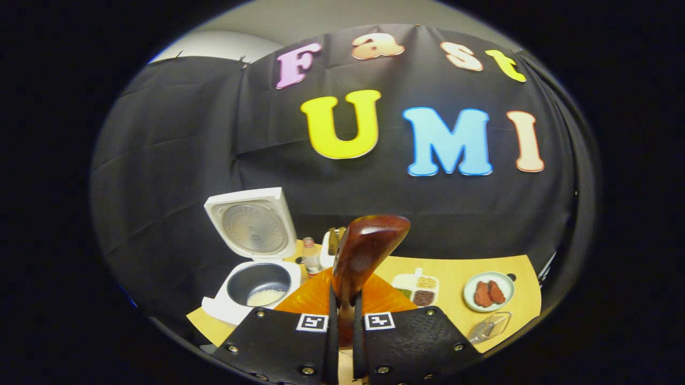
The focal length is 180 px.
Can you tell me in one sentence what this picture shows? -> A fisheye view from a gripper shows a wooden table with an open rice cooker and dishes of food, in front of a black curtain with colourful letters reading "Fast UMI".
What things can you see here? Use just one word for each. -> Letters, curtain, cooker, table, bowl, food, gripper, markers
Does the surface at (x=275, y=310) lie beyond 30 mm of the camera? Yes or no? -> Yes.
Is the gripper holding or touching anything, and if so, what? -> It is holding a glossy reddish-brown object with a rounded end.
If I'm looking through this camera, how far away is the open rice cooker seen at (x=251, y=278) in millimeters? -> 426 mm.
